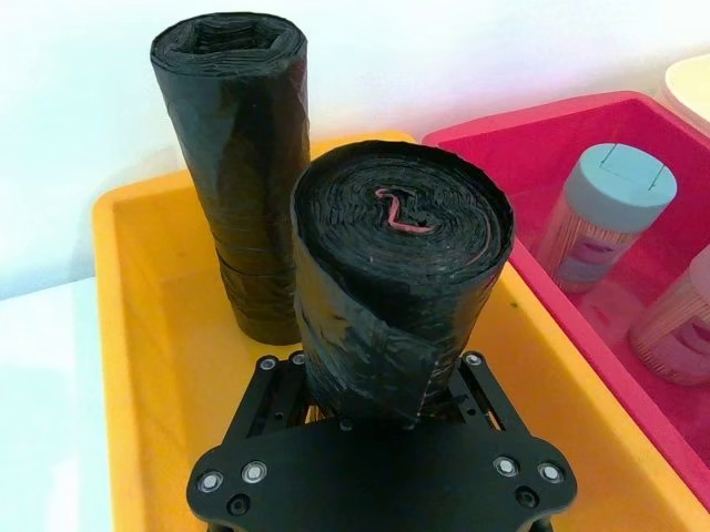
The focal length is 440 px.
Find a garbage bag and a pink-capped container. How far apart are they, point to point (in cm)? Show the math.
Garbage bag: pixel (403, 227), depth: about 9.4 cm
Pink-capped container: pixel (669, 337), depth: about 22.7 cm
Gap across the image: about 16.2 cm
Depth gap = 22.7 - 9.4 = 13.3 cm
Straight-line distance = sqrt(gap across the image^2 + depth gap^2) = sqrt(16.2^2 + 13.3^2) = 21.0 cm
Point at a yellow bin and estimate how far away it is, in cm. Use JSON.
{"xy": [179, 357], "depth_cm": 24.0}
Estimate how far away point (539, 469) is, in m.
0.10
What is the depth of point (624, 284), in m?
0.29
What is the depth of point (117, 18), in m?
0.19
